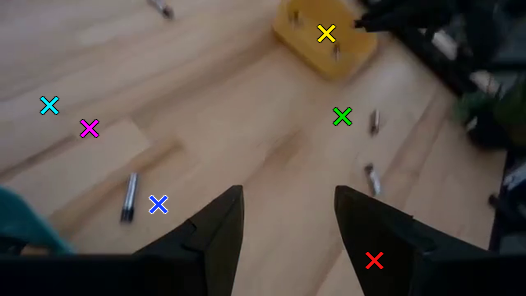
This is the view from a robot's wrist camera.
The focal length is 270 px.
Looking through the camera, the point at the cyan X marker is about 257 mm away.
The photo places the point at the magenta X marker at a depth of 261 mm.
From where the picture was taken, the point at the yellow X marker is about 463 mm away.
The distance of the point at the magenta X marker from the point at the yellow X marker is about 392 mm.
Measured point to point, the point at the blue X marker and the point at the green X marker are 284 mm apart.
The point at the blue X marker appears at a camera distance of 257 mm.
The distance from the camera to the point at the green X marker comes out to 404 mm.
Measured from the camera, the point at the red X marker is 76 mm away.
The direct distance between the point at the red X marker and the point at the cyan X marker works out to 310 mm.
